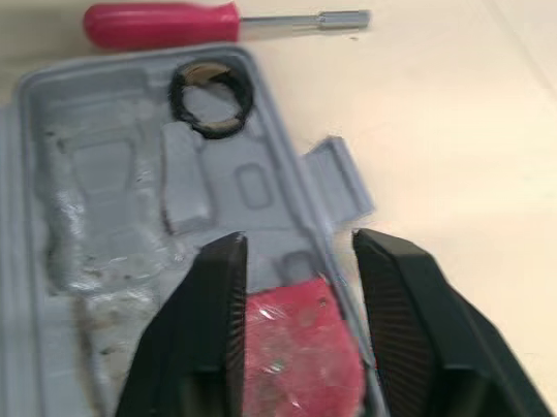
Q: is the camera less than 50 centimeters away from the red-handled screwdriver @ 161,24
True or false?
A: True.
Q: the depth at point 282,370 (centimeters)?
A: 15.1 centimeters.
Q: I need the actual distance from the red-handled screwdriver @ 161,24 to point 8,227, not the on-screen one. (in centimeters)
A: 14.3 centimeters.
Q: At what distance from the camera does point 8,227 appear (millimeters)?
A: 165 millimeters.
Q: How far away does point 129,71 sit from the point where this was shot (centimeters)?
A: 21.3 centimeters.
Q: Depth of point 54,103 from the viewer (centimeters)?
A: 20.4 centimeters.
